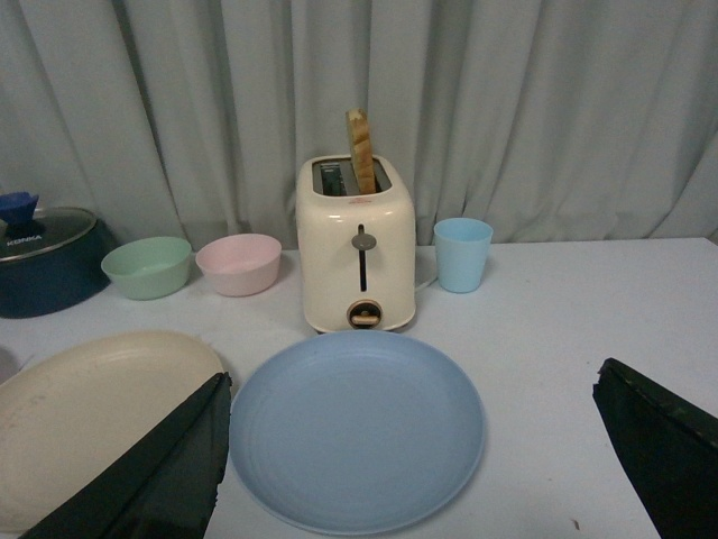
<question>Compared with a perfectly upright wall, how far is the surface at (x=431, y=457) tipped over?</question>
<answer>89 deg.</answer>
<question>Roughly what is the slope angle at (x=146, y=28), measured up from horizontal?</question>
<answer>86 deg.</answer>
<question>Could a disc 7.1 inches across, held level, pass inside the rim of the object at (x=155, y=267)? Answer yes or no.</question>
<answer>No.</answer>
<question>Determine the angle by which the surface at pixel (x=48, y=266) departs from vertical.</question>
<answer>6 deg.</answer>
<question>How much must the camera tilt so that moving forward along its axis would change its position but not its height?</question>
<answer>29 deg.</answer>
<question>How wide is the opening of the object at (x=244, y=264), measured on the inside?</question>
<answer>4.2 inches.</answer>
